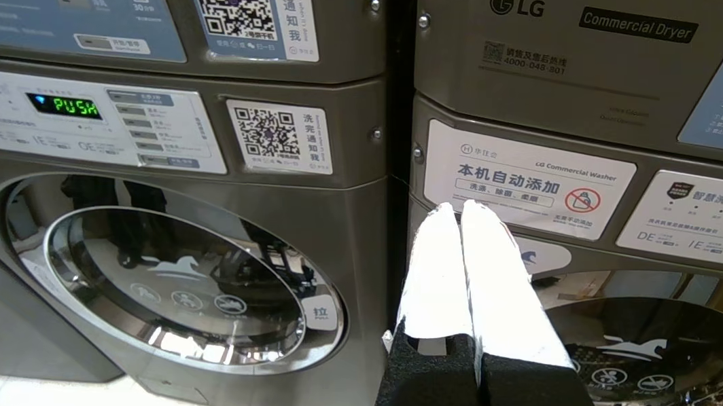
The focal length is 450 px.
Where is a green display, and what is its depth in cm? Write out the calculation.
Pixel: (56, 105)
Endpoints: (31, 102), (98, 109)
Size in pixels = sqrt((98 - 31)^2 + (109 - 102)^2) = 67 px
Actual size: about 6.9 cm
Depth = focal length * actual size / size in pixels = 450 * 6.9 / 67 = 46.3 cm
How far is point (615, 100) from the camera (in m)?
0.348
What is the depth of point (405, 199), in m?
0.576
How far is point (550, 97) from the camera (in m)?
0.358
